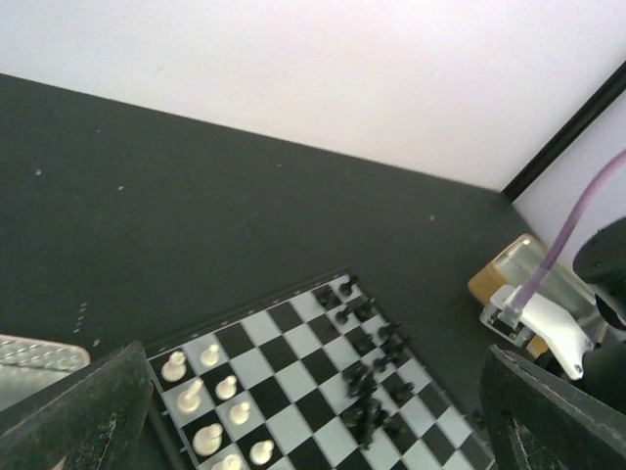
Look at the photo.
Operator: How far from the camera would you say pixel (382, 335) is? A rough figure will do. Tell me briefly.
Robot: That's 44 cm.
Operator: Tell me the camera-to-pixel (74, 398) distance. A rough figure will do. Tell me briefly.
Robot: Roughly 7 cm from the viewpoint.
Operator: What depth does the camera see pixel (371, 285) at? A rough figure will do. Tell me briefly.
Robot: It's 52 cm away.
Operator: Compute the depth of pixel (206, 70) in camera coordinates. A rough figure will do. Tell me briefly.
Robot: It's 60 cm away.
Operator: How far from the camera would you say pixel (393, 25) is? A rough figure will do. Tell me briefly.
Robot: Depth: 61 cm.
